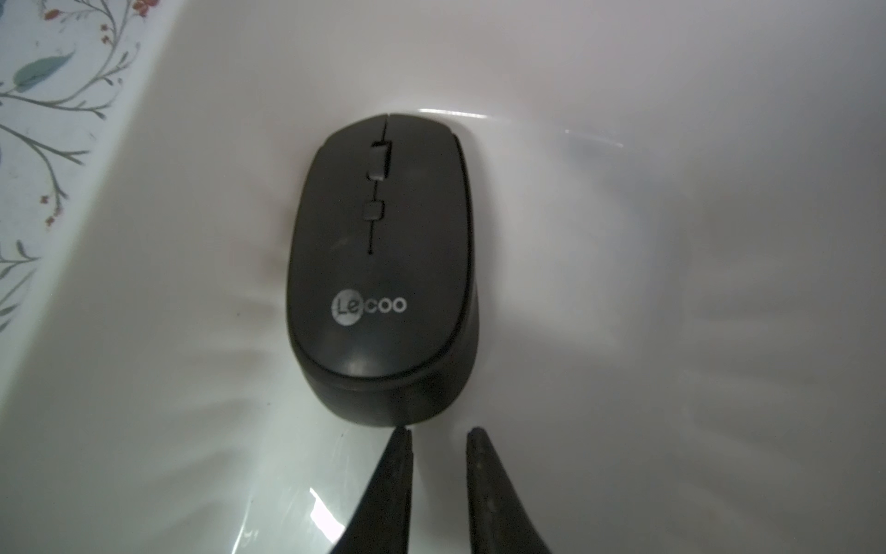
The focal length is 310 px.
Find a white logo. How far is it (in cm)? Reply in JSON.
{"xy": [349, 306], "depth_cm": 8.6}
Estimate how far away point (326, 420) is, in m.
0.113
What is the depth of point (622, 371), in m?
0.108
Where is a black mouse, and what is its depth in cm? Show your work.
Location: (383, 322)
Endpoints: (288, 276), (474, 265)
Apparent span = √((474 - 288)² + (276 - 265)²) = 186 px
True span ≈ 5.5 cm
Distance from the camera = focal length × true span / apparent span = 310 × 5.5 / 186 = 9.2 cm
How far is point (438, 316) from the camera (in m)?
0.085
